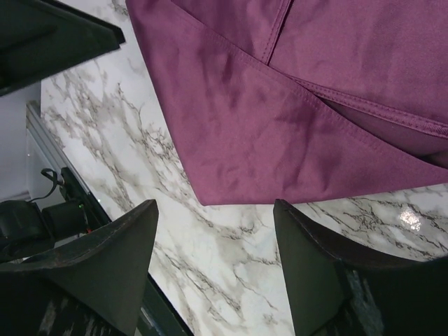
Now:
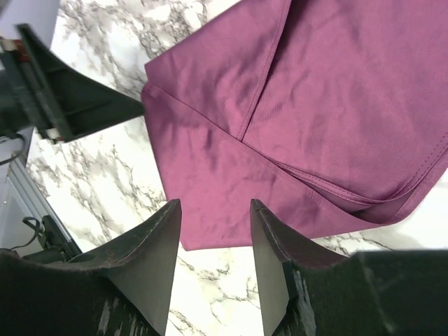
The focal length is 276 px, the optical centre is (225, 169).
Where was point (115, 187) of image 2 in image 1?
[125, 134]
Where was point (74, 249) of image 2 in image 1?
[93, 202]
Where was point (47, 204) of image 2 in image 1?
[64, 156]
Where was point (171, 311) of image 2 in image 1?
[190, 269]
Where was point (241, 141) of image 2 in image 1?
[269, 63]
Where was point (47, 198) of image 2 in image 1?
[63, 149]
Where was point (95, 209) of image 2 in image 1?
[107, 159]
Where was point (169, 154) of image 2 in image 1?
[178, 87]
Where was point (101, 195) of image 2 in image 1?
[111, 144]
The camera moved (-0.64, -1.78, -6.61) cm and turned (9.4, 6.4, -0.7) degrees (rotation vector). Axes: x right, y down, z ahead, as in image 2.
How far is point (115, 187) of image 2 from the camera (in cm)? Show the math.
Same point in image 1: (125, 134)
Lens distortion: small
Without the rotation = (125, 134) rotated by (-9.4, -6.4, 0.7) degrees = (90, 177)
Disparity in x = 90 - 115 = -25 px
Pixels from centre = 90 - 225 = -135 px
Depth = (focal length · move right - pixels from centre · move ahead) / disparity = (276 · (-0.64) - (-135) · (-6.61)) / (-25) = (-176.64 - 892.35) / (-25) = -1068.99 / (-25) = 42.8 cm
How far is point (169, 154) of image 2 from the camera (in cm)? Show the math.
Same point in image 1: (178, 87)
Lens distortion: small
Without the rotation = (178, 87) rotated by (-9.4, -6.4, 0.7) degrees = (148, 132)
Disparity in y = 132 - 154 = -22 px
Pixels from centre = 132 - 169 = -37 px
Depth = (focal length · move down - pixels from centre · move ahead) / disparity = (276 · (-1.78) - (-37) · (-6.61)) / (-22) = (-491.28 - 244.57) / (-22) = -735.85 / (-22) = 33.4 cm
